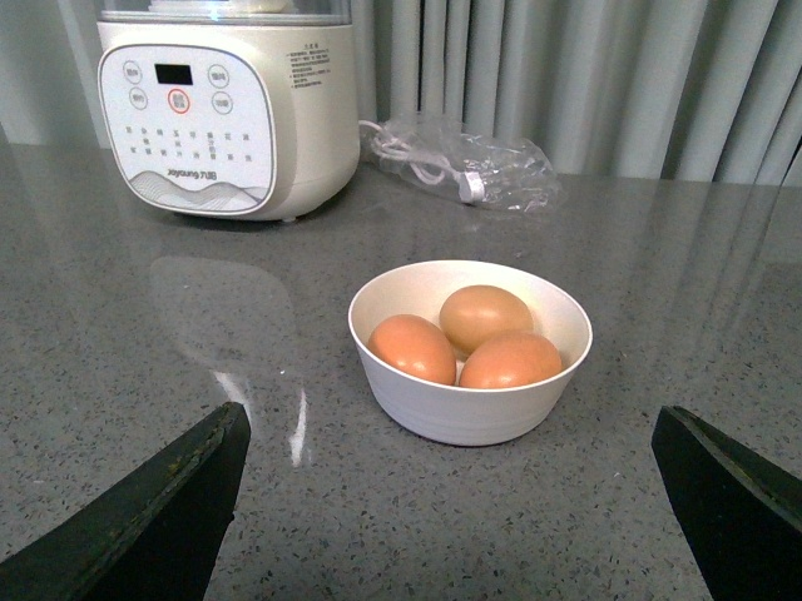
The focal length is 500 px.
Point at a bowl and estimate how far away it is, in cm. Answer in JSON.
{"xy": [446, 413], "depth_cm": 21.8}
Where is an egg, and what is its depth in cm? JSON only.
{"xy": [405, 341], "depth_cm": 24.0}
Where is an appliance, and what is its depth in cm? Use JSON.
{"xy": [229, 94], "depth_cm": 37.7}
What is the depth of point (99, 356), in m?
0.293
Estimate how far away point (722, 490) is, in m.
0.081
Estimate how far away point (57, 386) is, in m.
0.269
